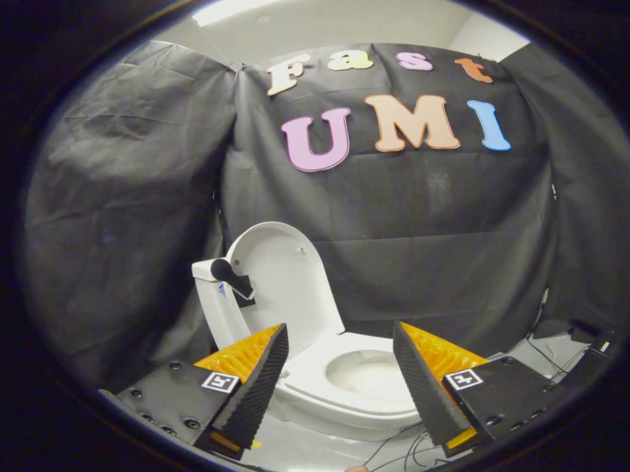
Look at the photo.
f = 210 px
The z-distance from the camera to the open bowl at (369,373) is 17 in.
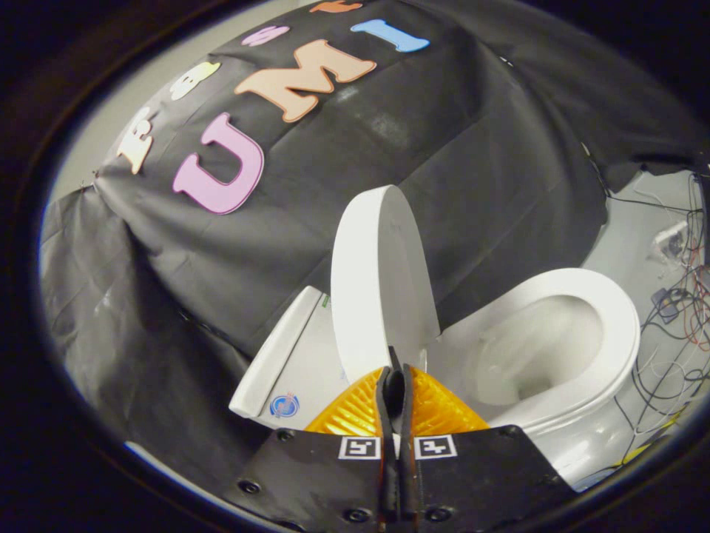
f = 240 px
The z-distance from the camera to the open bowl at (535,354) is 13 in.
